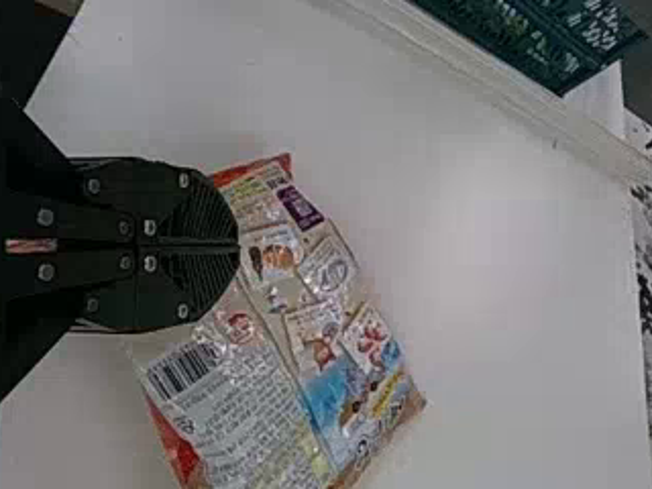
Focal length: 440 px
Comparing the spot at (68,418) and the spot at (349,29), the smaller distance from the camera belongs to the spot at (68,418).
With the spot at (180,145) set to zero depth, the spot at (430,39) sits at 99 millimetres.
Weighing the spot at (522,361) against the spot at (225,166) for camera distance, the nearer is the spot at (225,166).
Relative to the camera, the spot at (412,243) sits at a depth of 370 millimetres.
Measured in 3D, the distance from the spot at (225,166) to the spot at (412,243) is 161 millimetres.
